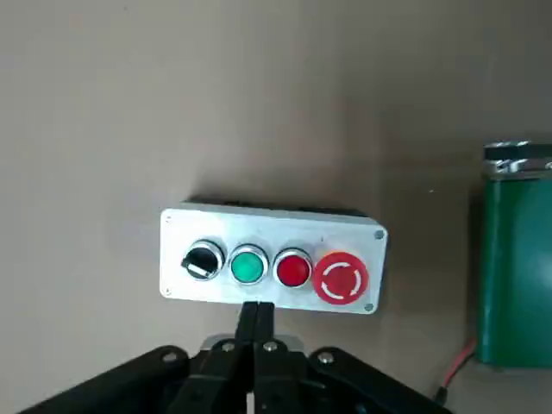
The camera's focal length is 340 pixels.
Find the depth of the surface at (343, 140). The surface at (343, 140) sits about 30.2 centimeters away.
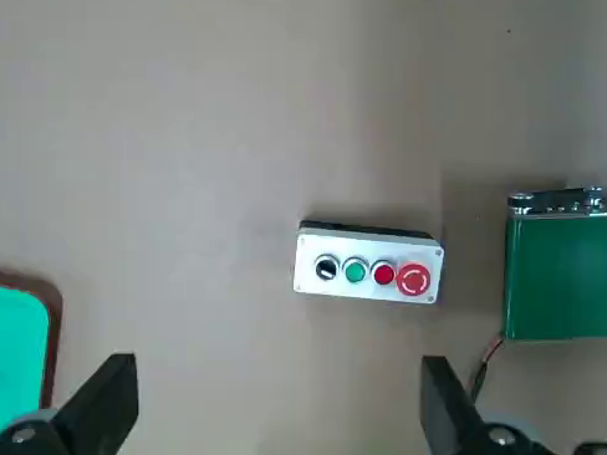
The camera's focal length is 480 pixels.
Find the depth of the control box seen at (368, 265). The control box seen at (368, 265) sits about 55.9 centimeters away.
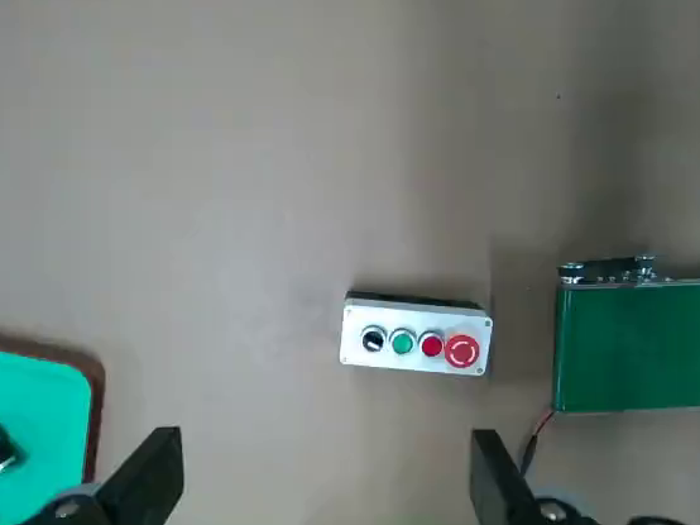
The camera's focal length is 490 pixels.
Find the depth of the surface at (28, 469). The surface at (28, 469) sits about 65.9 centimeters away.
